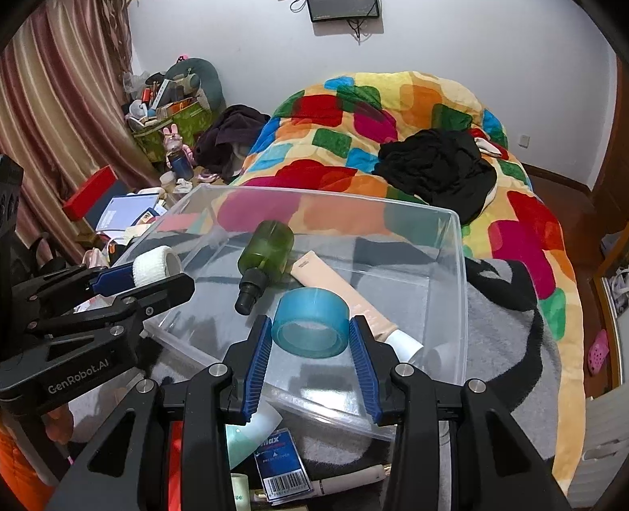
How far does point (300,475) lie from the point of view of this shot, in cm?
10.1 cm
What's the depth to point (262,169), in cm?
55.1 cm
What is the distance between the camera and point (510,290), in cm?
17.2 cm
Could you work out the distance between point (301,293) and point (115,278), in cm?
13.0 cm
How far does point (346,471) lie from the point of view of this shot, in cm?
11.1 cm
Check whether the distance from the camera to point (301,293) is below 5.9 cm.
nope
